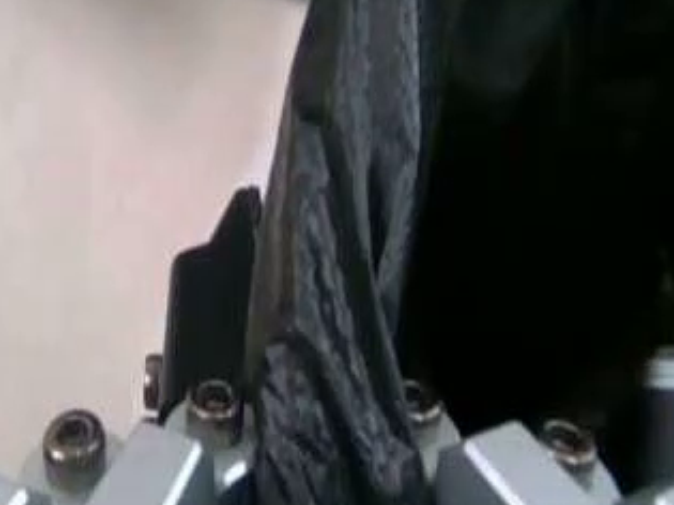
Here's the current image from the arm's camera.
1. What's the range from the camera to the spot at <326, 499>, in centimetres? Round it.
9 centimetres
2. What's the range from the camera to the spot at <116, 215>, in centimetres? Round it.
46 centimetres
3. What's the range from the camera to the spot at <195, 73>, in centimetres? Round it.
45 centimetres
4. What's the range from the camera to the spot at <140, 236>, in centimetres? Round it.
48 centimetres
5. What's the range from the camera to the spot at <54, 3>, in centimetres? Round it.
38 centimetres
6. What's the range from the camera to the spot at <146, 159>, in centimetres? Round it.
46 centimetres
